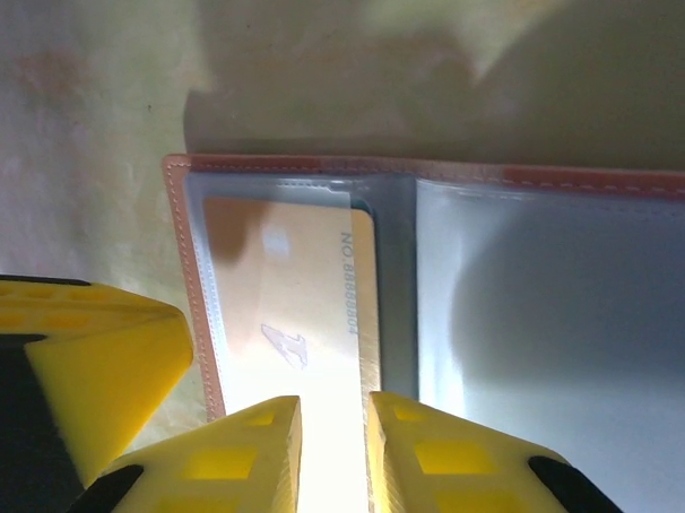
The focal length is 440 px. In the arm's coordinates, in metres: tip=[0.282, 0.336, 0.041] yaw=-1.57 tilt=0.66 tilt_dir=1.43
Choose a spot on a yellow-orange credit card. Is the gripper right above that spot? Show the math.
Yellow-orange credit card: pixel (288, 287)
Spot straight below the gripper: (378, 373)
Offset right in the image ≈ -0.026 m
Offset up in the image ≈ 0.017 m
Image right, in the arm's axes = (cos(yaw), sin(yaw)) = (cos(-1.57), sin(-1.57)) = (0.001, -1.000)
Image up, in the arm's axes = (-sin(yaw), cos(yaw)) = (1.000, 0.001)
Move = offset right × image right + offset up × image up = -0.026 × (0.001, -1.000) + 0.017 × (1.000, 0.001) = (0.017, 0.026) m
New position = tip + move = (0.282, 0.336) + (0.017, 0.026) = (0.299, 0.362) m
Length of the move = √(0.017² + 0.026²) = 0.031 m
Lined up (within 0.02 m)? 0.031 ≥ 0.02, so no
